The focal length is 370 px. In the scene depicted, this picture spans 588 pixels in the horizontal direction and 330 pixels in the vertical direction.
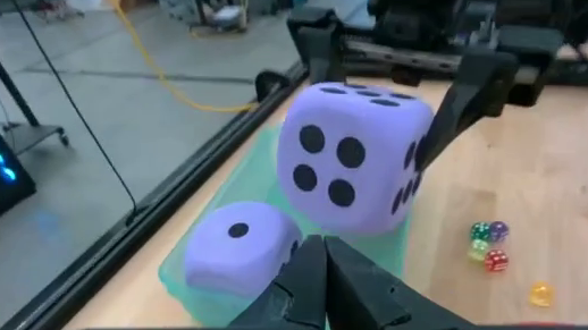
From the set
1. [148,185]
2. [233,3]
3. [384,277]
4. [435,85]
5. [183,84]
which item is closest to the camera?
[384,277]

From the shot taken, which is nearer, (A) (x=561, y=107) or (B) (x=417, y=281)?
(B) (x=417, y=281)

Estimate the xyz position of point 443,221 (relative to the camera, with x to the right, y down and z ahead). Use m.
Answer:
(0.154, 0.059, 0.379)

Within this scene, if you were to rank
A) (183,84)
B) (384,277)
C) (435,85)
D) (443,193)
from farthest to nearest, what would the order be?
(183,84) > (435,85) > (443,193) > (384,277)

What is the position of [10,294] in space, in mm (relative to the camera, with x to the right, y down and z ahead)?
(-1202, 549, 1497)

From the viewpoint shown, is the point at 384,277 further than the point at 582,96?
No

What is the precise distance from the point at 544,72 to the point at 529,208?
20.6cm

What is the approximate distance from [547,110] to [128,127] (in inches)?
104.37

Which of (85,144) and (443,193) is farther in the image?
(85,144)

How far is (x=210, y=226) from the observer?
30.0 cm

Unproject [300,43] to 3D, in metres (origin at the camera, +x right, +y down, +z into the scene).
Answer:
(0.005, -0.093, 0.288)

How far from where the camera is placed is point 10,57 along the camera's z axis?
13.844 ft

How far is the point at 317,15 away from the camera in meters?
0.273

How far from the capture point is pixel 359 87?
0.242 m

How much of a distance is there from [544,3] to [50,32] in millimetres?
6311

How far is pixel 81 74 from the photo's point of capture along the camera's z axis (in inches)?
152.26

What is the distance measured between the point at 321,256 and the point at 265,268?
7.41 inches

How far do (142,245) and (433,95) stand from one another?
48.5cm

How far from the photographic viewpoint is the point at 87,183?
2.122 m

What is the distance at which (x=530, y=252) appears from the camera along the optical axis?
33.3 cm

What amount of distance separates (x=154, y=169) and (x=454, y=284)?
6.762 ft

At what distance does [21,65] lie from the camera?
3954mm

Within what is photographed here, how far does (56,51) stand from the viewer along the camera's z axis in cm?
477.0
